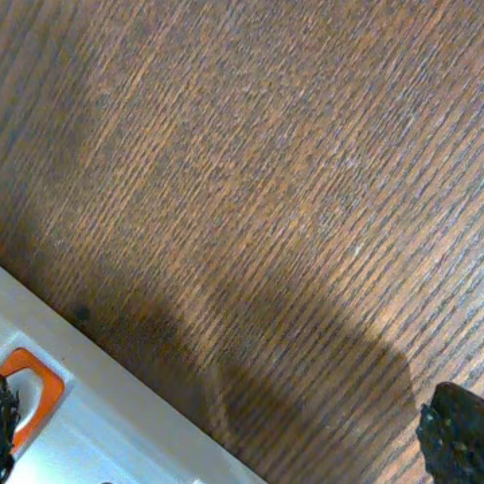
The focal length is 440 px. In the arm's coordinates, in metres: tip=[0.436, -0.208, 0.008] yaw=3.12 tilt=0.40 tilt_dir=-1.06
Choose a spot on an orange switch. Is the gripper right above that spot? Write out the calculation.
Orange switch: pixel (22, 360)
Where the gripper would land: (240, 365)
Gap right in the image ~ -0.050 m
Gap up in the image ~ 0.004 m
Image right, in the arm's axes = (cos(yaw), sin(yaw)) = (cos(3.12), sin(3.12)) = (-1.000, 0.022)
Image up, in the arm's axes = (-sin(yaw), cos(yaw)) = (-0.022, -1.000)
Move = gap right * image right + gap up * image up = -0.050 * (-1.000, 0.022) + 0.004 * (-0.022, -1.000) = (0.050, -0.005) m
Target = tip + move = (0.436, -0.208) + (0.050, -0.005) = (0.486, -0.213) m
Distance to move = sqrt(0.050**2 + (-0.005)**2) = 0.050 m
Lined up (within 0.02 m)? 0.050 >= 0.02, so no
